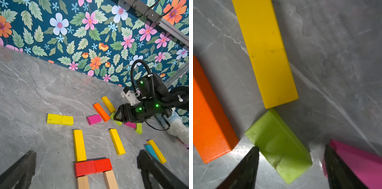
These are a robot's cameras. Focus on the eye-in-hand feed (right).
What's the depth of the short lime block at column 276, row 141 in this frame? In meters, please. 0.093 meters.
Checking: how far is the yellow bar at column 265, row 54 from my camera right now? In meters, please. About 0.088 meters.
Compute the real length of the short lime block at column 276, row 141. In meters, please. It's 0.060 meters long.
